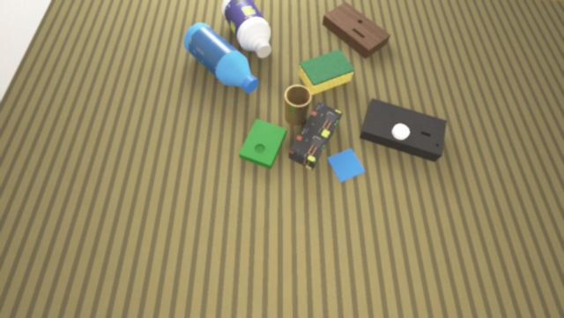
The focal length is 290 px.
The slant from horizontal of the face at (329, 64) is 0°.
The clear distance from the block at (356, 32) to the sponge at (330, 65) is 2.0 inches.
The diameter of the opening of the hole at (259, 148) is 0.7 inches.
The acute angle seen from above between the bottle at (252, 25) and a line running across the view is 64°.
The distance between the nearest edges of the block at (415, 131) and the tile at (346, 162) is 1.1 inches.
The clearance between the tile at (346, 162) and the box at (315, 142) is 0.5 inches.
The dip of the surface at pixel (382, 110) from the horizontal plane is 0°.
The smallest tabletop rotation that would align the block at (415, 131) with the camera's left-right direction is 20°.
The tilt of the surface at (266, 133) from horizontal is 0°.
